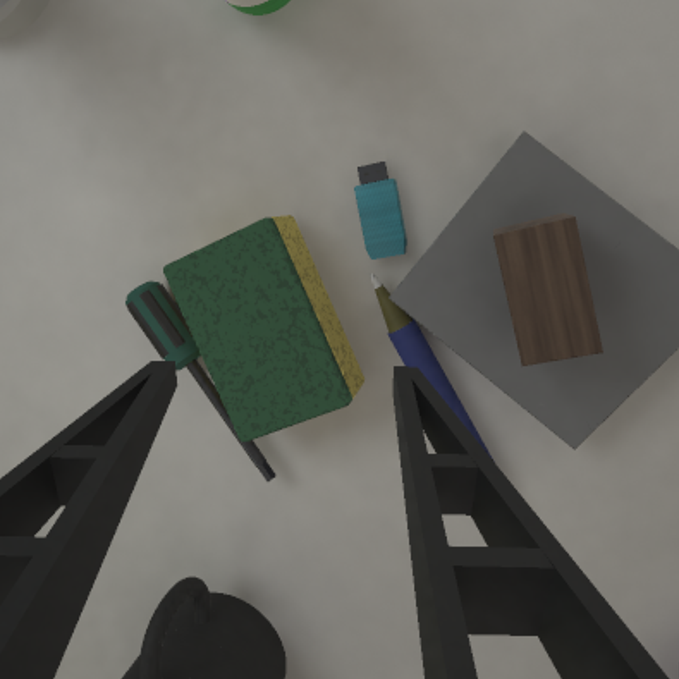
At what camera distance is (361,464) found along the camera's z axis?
334 millimetres

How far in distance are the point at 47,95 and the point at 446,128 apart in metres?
0.225

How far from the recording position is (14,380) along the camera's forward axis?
14.96 inches

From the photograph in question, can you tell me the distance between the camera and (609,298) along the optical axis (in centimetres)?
26.0

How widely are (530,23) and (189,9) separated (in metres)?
0.170

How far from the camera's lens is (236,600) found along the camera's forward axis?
37.3cm

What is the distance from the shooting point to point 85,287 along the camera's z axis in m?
0.352

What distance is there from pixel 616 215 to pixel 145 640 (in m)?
0.296

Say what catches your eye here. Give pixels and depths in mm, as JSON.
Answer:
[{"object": "screwdriver", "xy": [183, 349], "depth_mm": 321}, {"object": "plug", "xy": [380, 212], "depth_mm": 291}, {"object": "marker", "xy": [420, 354], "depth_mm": 296}, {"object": "sponge", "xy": [265, 327], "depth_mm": 289}, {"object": "block", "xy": [547, 289], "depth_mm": 226}, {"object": "box", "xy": [623, 279], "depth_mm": 257}]

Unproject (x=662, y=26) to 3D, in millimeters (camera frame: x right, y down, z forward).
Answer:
(140, -136, 249)

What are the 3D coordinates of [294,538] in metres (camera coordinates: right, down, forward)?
(-0.026, 0.115, 0.356)

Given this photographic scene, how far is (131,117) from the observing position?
1.048 ft

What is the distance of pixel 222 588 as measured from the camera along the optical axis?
1.236 ft

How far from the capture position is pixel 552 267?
0.224 m

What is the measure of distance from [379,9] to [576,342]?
7.13 inches
